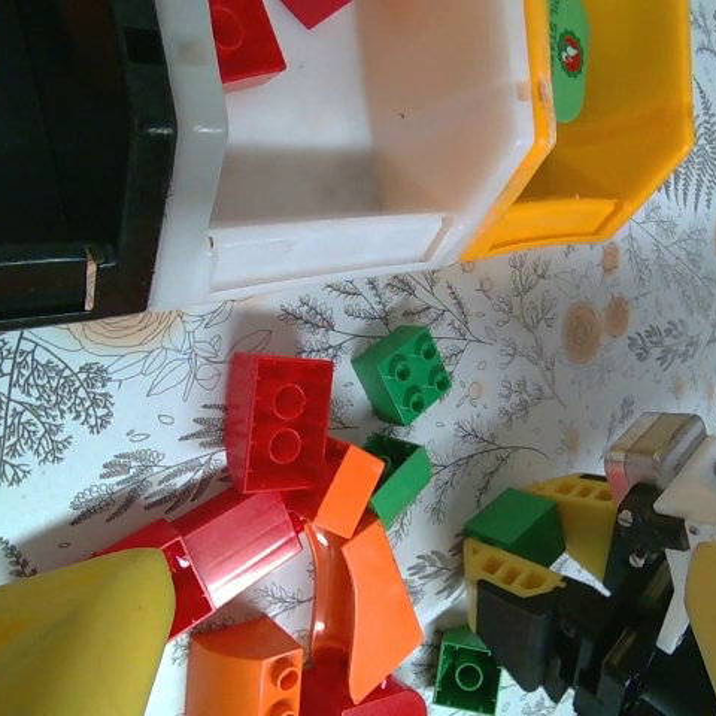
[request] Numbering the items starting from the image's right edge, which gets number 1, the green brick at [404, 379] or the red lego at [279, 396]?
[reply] The green brick
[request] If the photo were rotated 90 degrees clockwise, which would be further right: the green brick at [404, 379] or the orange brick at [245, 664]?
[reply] The green brick
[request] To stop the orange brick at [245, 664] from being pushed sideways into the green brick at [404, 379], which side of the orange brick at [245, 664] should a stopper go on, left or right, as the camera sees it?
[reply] Right
